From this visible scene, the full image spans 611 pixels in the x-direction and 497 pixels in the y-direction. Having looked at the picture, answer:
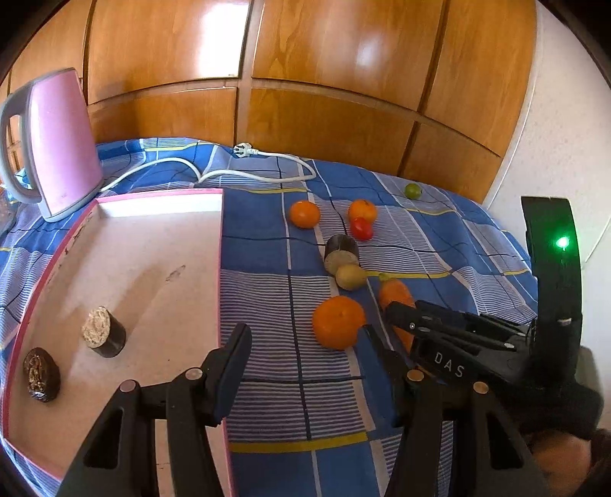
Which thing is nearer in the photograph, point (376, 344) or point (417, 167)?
point (376, 344)

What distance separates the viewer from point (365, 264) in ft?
0.83

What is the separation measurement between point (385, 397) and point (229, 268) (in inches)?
7.11

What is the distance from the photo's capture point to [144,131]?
35.1 centimetres

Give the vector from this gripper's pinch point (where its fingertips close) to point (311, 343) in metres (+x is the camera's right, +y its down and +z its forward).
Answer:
(0.007, 0.024, 0.042)

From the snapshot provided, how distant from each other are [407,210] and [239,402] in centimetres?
37.9

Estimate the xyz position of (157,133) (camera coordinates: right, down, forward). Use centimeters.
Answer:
(-30.8, -27.9, 36.4)

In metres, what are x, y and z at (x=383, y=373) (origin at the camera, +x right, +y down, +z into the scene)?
(0.030, 0.039, 0.077)

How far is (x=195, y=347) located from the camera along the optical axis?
0.15 m

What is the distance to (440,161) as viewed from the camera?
0.50 meters

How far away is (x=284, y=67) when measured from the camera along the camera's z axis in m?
0.32

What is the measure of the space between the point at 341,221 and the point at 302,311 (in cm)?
15.8

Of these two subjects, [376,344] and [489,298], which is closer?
[376,344]

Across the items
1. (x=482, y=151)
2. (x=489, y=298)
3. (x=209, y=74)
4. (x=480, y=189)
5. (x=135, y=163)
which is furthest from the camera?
(x=480, y=189)

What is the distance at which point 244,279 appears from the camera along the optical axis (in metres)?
0.21

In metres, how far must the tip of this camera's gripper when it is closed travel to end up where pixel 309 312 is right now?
0.07

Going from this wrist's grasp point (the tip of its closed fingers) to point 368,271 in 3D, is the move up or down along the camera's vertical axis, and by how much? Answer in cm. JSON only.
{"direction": "up", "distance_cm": 3.0}

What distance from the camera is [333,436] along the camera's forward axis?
0.12 m

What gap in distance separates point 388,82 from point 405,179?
237 mm

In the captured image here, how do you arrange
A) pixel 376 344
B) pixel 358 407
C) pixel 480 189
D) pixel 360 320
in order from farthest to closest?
pixel 480 189 → pixel 360 320 → pixel 358 407 → pixel 376 344

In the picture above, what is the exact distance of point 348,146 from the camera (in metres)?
0.46

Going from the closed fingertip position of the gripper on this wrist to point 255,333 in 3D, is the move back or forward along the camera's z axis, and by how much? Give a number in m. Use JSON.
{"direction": "forward", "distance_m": 0.040}

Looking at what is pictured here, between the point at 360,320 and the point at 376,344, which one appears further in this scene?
the point at 360,320

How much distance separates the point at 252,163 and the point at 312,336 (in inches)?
12.51

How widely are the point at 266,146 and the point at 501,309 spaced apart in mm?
514

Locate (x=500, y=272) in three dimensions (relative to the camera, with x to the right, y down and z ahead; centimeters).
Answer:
(35.0, 1.0, 30.8)

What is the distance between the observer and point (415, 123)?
16.76 inches
